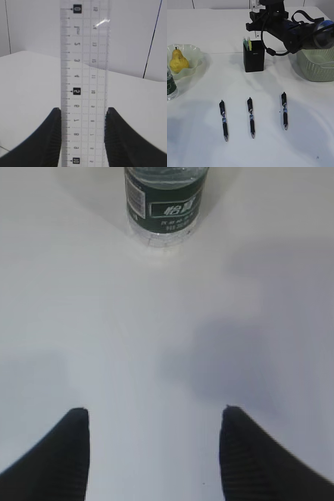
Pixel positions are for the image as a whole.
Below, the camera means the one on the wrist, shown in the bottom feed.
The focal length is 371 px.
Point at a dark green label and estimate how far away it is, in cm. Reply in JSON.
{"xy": [163, 201], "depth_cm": 26.1}
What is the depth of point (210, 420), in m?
0.285
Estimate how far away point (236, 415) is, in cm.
11.2
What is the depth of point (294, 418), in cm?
28.6
